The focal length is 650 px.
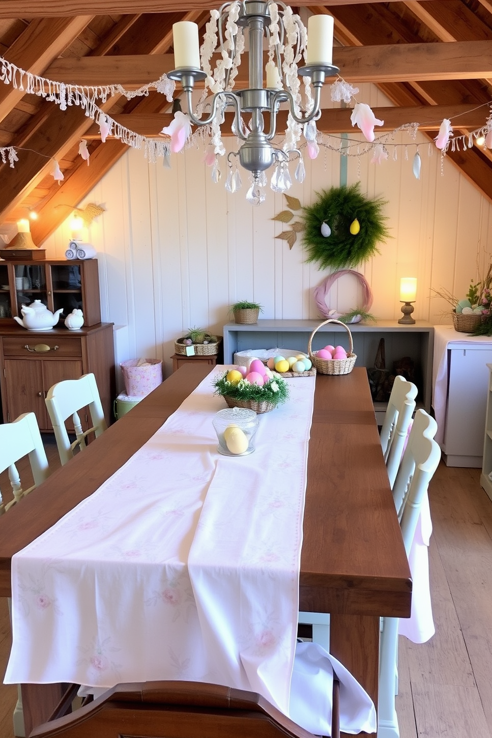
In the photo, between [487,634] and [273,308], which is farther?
[273,308]

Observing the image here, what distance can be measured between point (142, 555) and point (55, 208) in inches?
160

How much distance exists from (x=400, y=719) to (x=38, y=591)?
1.22 meters

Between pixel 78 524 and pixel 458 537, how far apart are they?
7.00 ft

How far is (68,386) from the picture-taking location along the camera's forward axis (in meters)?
2.52

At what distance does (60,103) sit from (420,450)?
207cm

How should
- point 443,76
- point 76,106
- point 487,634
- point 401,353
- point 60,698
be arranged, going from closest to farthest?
point 60,698 < point 487,634 < point 443,76 < point 76,106 < point 401,353

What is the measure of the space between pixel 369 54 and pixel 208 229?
199 cm

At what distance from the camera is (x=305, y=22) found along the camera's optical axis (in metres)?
4.57

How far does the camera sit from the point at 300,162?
6.63 ft

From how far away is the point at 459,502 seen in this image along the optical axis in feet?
11.5

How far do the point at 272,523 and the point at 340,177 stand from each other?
3.68 metres

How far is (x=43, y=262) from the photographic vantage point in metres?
4.53

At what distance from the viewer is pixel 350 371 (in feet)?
10.5

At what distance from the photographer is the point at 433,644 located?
232 cm

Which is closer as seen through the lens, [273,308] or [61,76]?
[61,76]

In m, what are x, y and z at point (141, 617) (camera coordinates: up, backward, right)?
(-0.53, -1.38, -0.22)

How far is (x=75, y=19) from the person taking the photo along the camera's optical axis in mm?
3052

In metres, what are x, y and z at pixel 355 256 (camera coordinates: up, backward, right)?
(0.82, -4.75, 0.81)

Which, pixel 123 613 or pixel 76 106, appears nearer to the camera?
pixel 123 613

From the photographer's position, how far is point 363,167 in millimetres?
4695

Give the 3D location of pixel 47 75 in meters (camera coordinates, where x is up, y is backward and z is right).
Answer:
(1.55, -3.41, -1.05)

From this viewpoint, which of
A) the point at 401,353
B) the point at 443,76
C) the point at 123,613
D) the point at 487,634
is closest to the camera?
the point at 123,613
